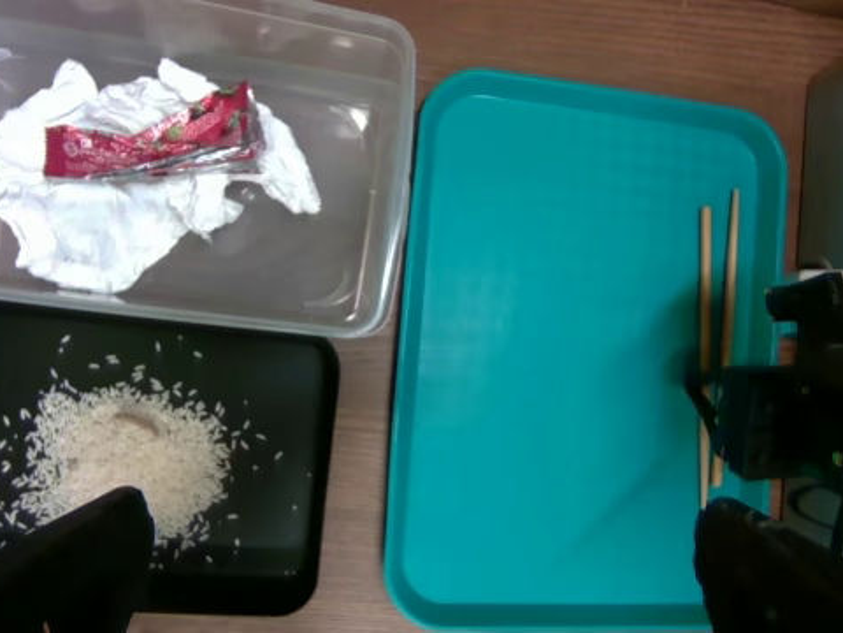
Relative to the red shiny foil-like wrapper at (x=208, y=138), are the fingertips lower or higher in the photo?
In the photo, the fingertips appear lower than the red shiny foil-like wrapper at (x=208, y=138).
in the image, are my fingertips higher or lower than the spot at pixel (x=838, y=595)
In the image, the fingertips appear higher than the spot at pixel (x=838, y=595).
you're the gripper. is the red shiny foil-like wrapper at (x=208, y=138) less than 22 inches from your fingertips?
Yes.
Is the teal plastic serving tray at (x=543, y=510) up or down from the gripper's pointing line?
For pointing at the teal plastic serving tray at (x=543, y=510), the required vertical shift in the gripper frame is down.
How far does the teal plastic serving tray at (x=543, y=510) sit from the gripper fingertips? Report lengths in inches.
The separation between the fingertips and the teal plastic serving tray measures 14.6 inches.
